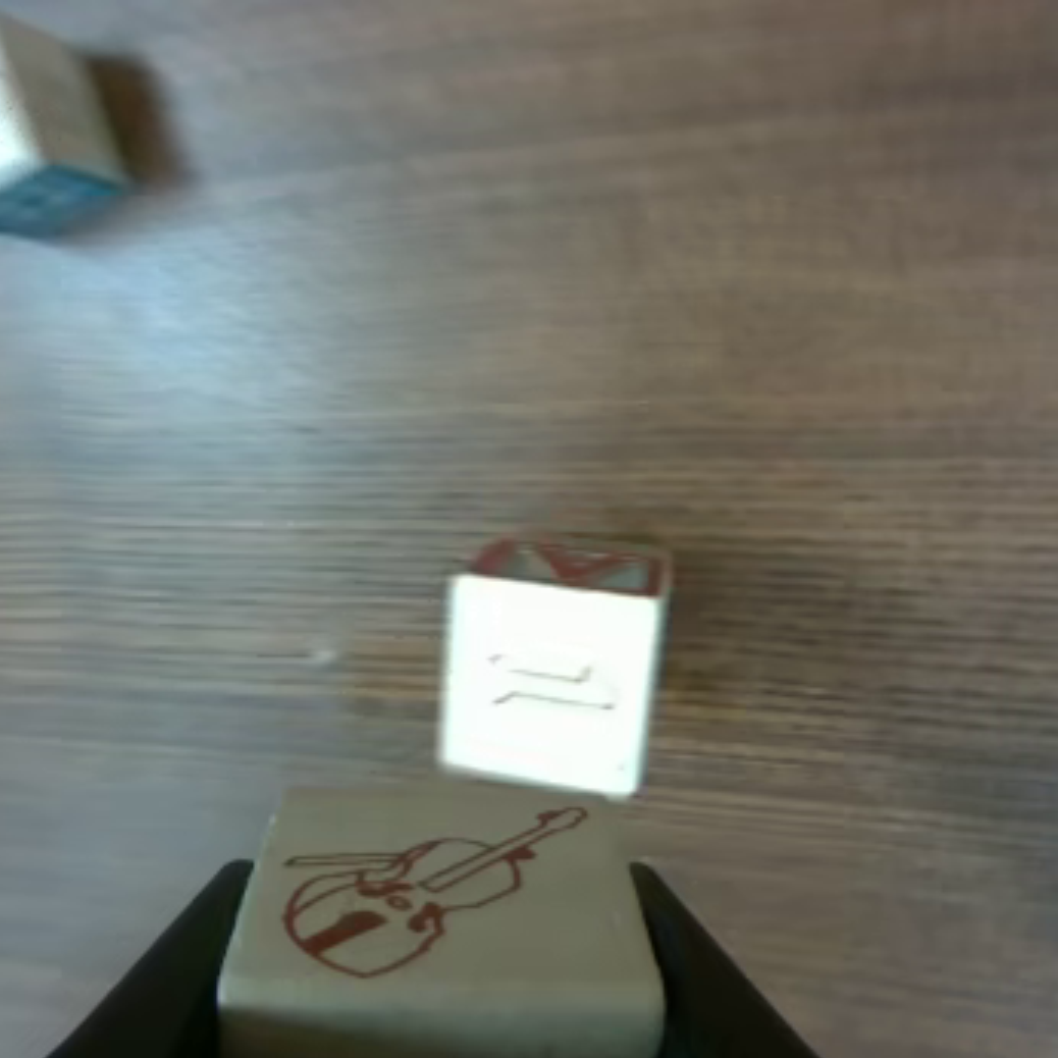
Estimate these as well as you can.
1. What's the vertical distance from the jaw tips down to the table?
11.3 centimetres
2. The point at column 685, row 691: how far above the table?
0.0 centimetres
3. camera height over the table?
19.6 centimetres
